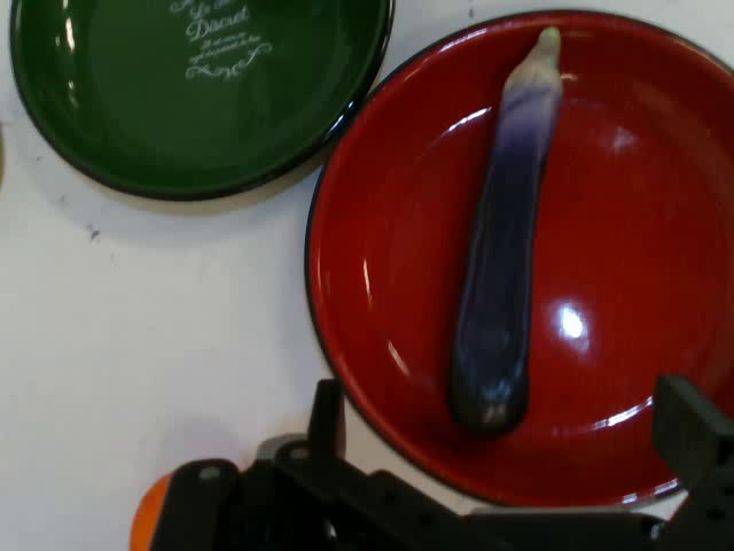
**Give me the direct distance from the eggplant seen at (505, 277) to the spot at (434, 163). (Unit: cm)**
8.6 centimeters

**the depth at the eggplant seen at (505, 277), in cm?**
33.2 centimeters

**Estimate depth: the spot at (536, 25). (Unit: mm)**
346 millimeters

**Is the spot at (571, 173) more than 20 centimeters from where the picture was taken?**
Yes

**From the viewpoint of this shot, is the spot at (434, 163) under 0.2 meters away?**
No

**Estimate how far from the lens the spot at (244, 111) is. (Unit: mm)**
405 millimeters

